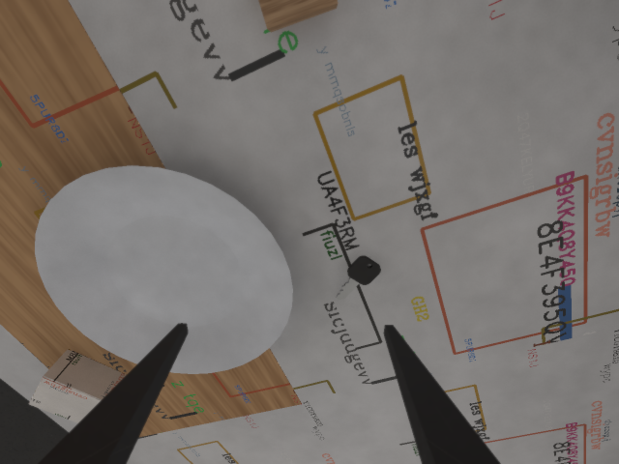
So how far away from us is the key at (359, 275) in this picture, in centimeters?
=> 24.1
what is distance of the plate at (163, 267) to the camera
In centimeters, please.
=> 24.1
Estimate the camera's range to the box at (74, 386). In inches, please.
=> 10.7
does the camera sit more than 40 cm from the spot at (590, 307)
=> nope
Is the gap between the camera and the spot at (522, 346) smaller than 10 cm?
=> nope
